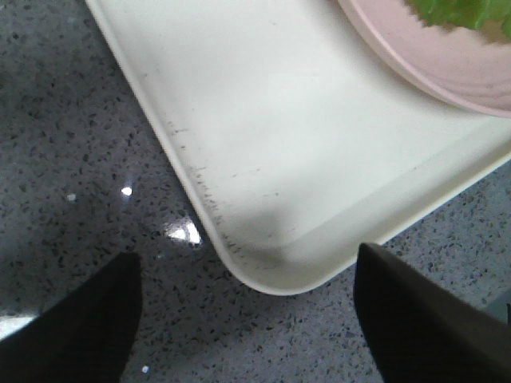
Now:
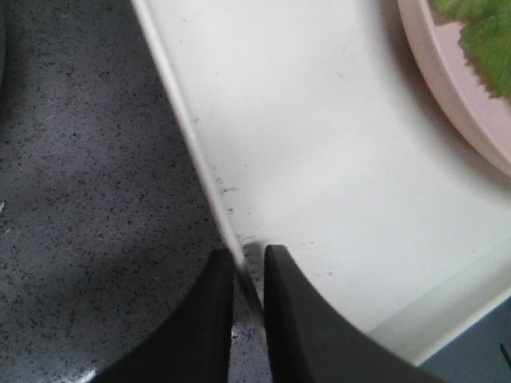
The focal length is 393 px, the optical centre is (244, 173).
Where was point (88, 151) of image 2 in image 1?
[39, 64]
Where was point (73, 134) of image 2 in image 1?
[13, 35]
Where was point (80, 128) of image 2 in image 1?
[22, 24]
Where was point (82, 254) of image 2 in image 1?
[45, 227]
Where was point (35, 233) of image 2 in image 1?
out of view
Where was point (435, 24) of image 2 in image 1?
out of view
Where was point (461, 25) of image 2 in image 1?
out of view
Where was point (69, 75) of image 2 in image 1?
out of view
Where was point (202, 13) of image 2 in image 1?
out of view
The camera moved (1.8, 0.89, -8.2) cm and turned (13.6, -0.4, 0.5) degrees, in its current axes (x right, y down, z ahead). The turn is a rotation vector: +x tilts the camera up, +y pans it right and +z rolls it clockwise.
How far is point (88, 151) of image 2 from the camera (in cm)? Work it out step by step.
In image 1: (39, 64)
Lens distortion: small
Corrected for the turn = (39, 64) rotated by (-13.6, 0.4, -0.5) degrees = (49, 162)
Parallax in x = 49 - 88 = -39 px
Pixels from centre = 49 - 244 = -195 px
Depth = (focal length * move right - pixels from centre * move ahead) / parallax = (393 * 1.8 - (-195) * (-8.2)) / (-39) = (707.4 - 1599) / (-39) = -891.6 / (-39) = 22.9 cm
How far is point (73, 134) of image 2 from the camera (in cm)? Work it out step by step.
In image 1: (13, 35)
Lens distortion: small
Corrected for the turn = (13, 35) rotated by (-13.6, 0.4, -0.5) degrees = (28, 136)
Parallax in x = 28 - 73 = -45 px
Pixels from centre = 28 - 244 = -216 px
Depth = (focal length * move right - pixels from centre * move ahead) / parallax = (393 * 1.8 - (-216) * (-8.2)) / (-45) = (707.4 - 1771.2) / (-45) = -1063.8 / (-45) = 23.6 cm
